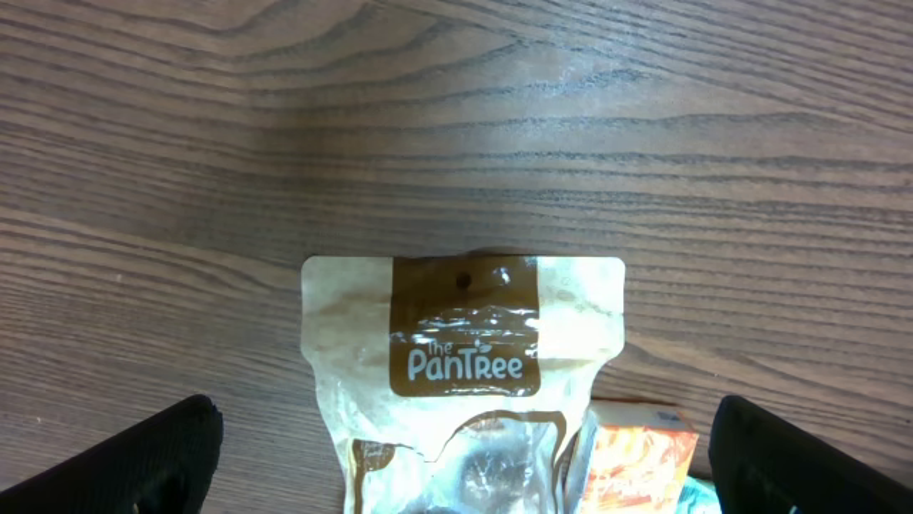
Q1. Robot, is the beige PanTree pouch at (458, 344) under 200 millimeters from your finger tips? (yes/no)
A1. Yes

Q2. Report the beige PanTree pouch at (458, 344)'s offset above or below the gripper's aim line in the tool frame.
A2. Down 57 millimeters

